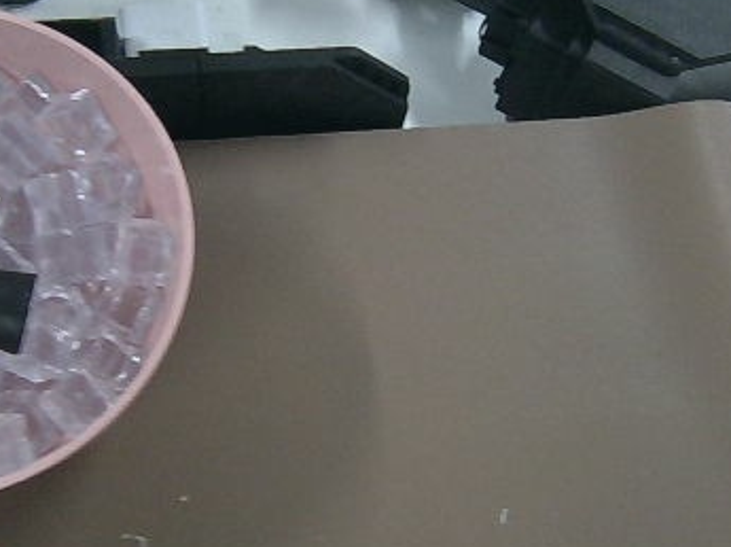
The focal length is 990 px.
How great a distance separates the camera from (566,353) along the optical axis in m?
0.487

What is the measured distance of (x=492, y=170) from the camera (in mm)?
516

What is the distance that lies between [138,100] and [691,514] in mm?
315

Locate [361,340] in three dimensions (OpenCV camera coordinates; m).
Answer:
(-0.002, 0.032, 0.476)

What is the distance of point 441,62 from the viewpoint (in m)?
0.659

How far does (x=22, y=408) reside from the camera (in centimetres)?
39.9

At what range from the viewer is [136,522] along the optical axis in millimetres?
435

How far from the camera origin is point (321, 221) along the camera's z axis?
1.623 ft

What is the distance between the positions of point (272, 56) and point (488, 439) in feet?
0.684

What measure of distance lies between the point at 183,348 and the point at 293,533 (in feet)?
0.328

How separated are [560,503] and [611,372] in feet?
0.235

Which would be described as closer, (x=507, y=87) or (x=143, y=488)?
(x=143, y=488)

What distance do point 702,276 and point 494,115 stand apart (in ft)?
0.643

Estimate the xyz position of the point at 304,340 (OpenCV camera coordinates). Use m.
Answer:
(-0.029, 0.032, 0.473)

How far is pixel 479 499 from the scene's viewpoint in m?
0.456

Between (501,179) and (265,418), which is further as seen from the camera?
(501,179)

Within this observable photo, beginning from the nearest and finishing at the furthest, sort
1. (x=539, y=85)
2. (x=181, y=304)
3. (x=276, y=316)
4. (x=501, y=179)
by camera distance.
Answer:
(x=181, y=304)
(x=276, y=316)
(x=501, y=179)
(x=539, y=85)

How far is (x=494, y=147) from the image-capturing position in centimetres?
52.1

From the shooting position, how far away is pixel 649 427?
0.479 m

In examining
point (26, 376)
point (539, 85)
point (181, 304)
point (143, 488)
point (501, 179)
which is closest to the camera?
point (181, 304)

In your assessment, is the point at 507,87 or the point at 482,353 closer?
the point at 482,353

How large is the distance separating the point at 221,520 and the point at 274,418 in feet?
0.170

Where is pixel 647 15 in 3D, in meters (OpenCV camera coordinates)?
(0.153, -0.140, 0.539)
